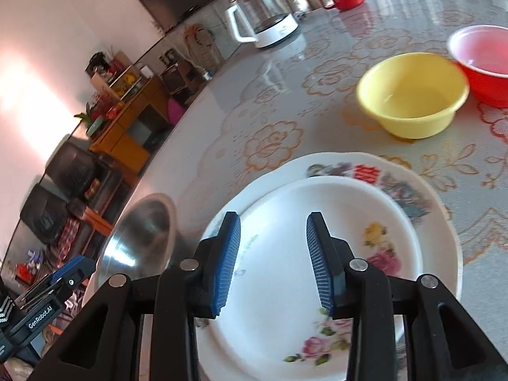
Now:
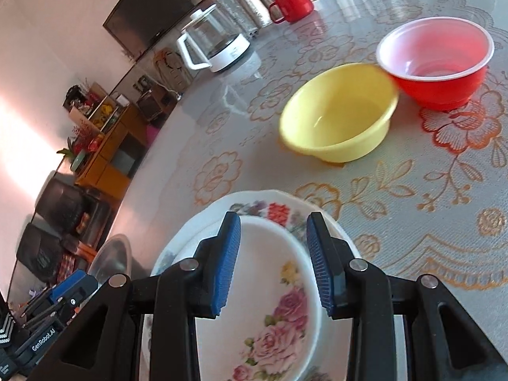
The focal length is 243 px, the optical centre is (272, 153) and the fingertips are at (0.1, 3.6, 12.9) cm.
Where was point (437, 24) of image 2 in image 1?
[495, 32]
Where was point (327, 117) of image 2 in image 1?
[395, 96]
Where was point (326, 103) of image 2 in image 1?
[395, 83]
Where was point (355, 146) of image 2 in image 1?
[429, 124]
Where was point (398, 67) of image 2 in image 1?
[465, 62]
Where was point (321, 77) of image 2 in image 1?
[393, 59]
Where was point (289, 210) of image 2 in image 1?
[379, 172]
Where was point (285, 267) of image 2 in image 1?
[369, 229]
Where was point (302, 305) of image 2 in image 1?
[391, 266]
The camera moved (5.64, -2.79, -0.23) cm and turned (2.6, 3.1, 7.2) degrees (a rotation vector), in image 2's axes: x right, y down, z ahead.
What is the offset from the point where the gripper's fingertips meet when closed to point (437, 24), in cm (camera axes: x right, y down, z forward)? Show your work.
Same point in image 1: (495, 32)
Lens distortion: too large to triangulate
Depth ≈ 17.5 cm
Right of the camera ≈ 16.5 cm
Down from the camera ≈ -12.9 cm
Offset = (right, down, depth) - fingertips = (16.5, -12.9, 17.5) - (0.1, 3.6, 12.9) = (16.4, -16.5, 4.6) cm
Between the fingers? no
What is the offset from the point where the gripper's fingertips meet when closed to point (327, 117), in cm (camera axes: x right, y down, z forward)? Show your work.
Same point in image 1: (395, 96)
Lens distortion: too large to triangulate
Depth ≈ 24.7 cm
Right of the camera ≈ 5.7 cm
Down from the camera ≈ -3.8 cm
Offset = (right, down, depth) - fingertips = (5.7, -3.8, 24.7) - (0.1, 3.6, 12.9) = (5.6, -7.4, 11.8) cm
Between the fingers? no
